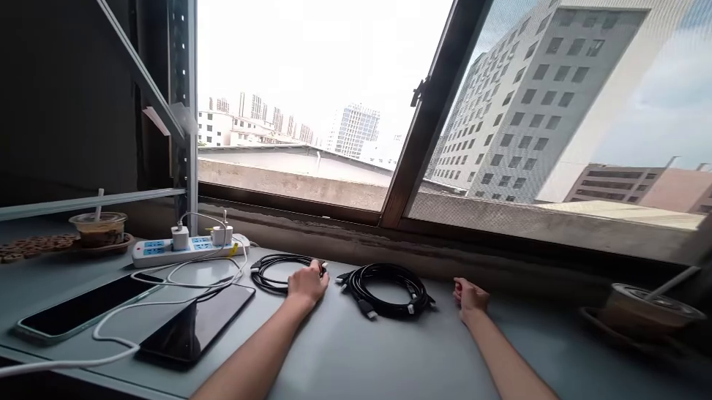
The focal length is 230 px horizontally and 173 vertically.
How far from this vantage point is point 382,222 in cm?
61.3

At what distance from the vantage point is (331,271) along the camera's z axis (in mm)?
501

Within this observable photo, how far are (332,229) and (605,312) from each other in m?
0.58

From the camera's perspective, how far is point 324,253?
0.60m

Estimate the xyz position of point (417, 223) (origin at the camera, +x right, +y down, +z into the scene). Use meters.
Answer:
(0.159, 0.083, 0.626)

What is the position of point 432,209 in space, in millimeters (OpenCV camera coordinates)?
(697, 119, 2232)

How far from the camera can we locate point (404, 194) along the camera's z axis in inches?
23.36

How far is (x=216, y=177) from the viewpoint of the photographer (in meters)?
2.23

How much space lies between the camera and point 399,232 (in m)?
0.62

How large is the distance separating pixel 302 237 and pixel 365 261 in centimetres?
18.9

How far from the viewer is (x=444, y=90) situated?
53.5 cm

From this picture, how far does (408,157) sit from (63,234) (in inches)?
37.82

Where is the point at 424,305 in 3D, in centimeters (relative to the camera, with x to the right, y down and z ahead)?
(12.8, 26.4, 43.8)

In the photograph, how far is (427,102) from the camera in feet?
1.76

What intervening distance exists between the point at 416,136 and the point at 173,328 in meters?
0.63

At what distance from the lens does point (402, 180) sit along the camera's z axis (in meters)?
0.58
